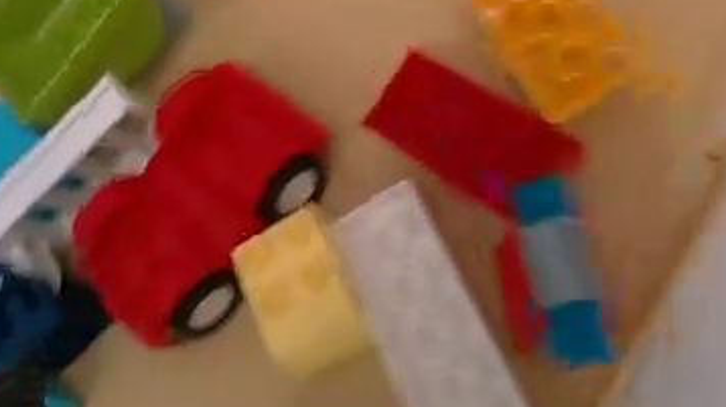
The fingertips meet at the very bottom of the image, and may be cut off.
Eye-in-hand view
How far ahead along the tool axis is the green block located at (63, 19) from the TCP (centimetres)?
21.7

What advance is still needed to bring the fingertips level with the pale yellow block located at (299, 290) (centimetres)?
12.9

Determine whether the flat red block located at (469, 126) is within 8 centimetres of the end-effector fingertips. Write 1 for yes and 0 for no.
0

Which is more near to the fingers, the red car or the orange block located at (548, 27)?
orange block

Robot, is the long white block located at (445, 349) under 6.1 centimetres from your finger tips? Write 1 for yes and 0 for no.
0

How much lateral travel brings the tool tip in line with the green block located at (63, 19) (centimetres)?
left: 13.9

Is the robot's tool lined up with the pale yellow block located at (299, 290), allowing 3.9 centimetres of error? Write 1 for yes and 0 for no.
0

